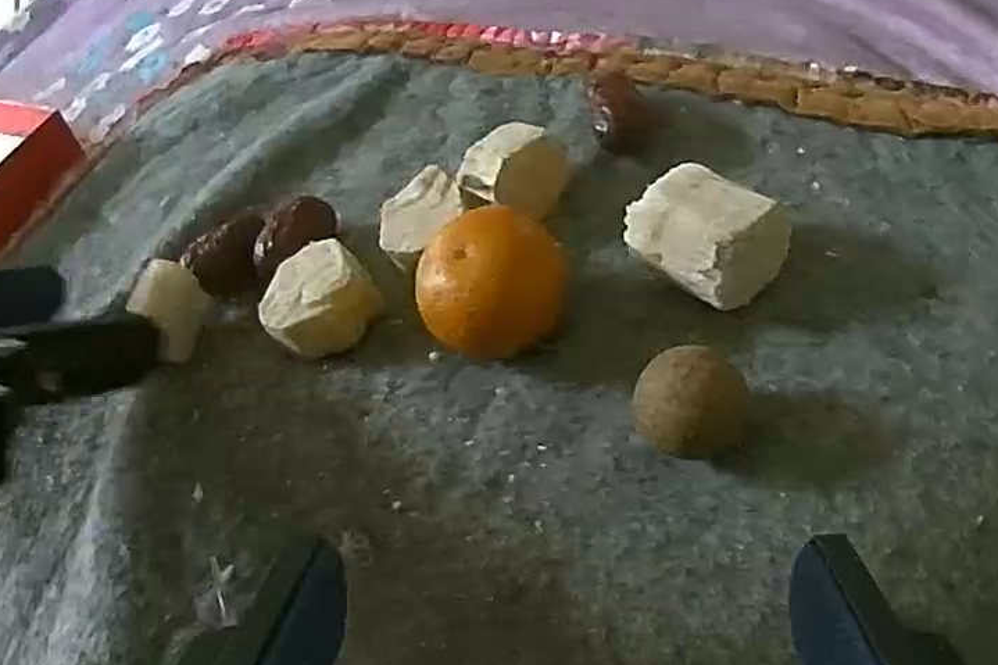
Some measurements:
Q: Find the distance between the orange located at (496, 271) and the camera. Round it.
A: 7 inches
Q: 0.6 inches wide hole, the orange located at (496, 271) pass or not
(yes/no)
A: No
